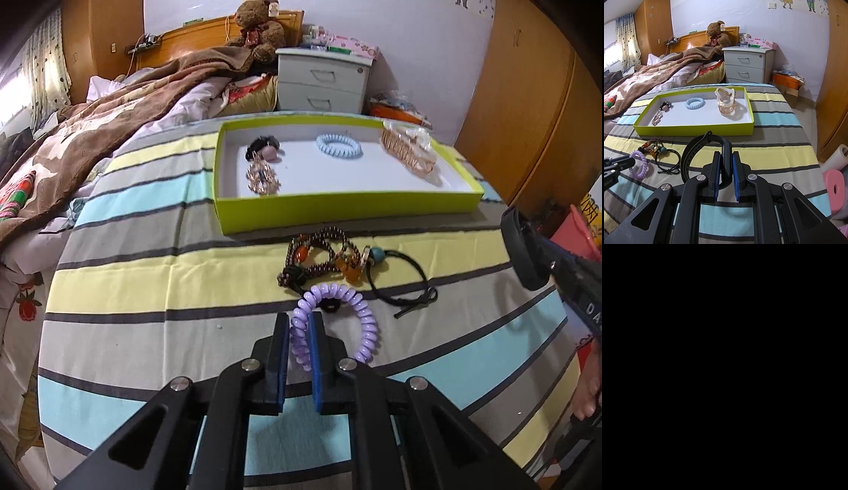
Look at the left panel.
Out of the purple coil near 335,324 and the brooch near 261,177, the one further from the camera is the brooch.
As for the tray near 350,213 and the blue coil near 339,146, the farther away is the blue coil.
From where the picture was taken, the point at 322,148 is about 24.4 cm away.
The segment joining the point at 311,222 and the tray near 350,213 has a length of 3.2 cm.
